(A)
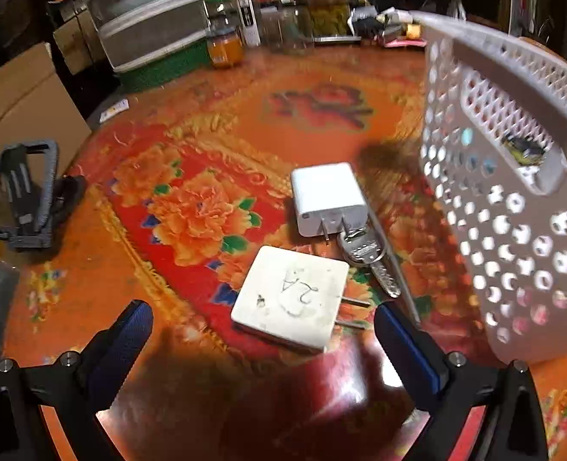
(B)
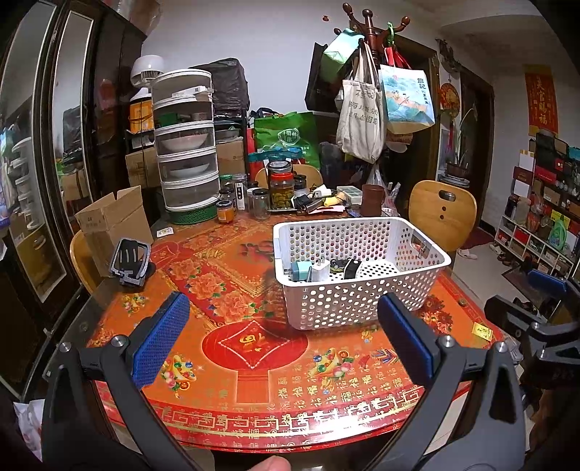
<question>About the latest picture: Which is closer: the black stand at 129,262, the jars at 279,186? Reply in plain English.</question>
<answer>Closer: the black stand</answer>
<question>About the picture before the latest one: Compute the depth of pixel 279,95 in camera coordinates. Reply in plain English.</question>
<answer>Close to 310 mm.</answer>
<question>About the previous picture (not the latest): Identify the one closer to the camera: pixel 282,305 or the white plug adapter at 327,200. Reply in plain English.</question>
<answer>Pixel 282,305 is closer to the camera.</answer>
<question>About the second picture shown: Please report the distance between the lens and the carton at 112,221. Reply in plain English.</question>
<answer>About 444 mm.</answer>
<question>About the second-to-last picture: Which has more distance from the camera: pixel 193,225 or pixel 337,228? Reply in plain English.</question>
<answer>pixel 193,225</answer>
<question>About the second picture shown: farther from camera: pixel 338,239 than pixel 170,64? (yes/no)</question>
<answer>no</answer>
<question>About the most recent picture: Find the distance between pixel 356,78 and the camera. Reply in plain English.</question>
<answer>Close to 877 mm.</answer>
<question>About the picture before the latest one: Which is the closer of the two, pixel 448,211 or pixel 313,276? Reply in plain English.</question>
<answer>That would be pixel 313,276.</answer>
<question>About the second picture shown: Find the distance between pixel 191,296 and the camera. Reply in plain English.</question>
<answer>The depth is 450 mm.</answer>
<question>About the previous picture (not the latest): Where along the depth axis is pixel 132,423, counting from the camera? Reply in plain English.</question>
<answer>Looks like 110 mm.</answer>
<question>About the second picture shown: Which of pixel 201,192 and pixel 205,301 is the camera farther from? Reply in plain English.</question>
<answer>Pixel 201,192, I'd say.</answer>
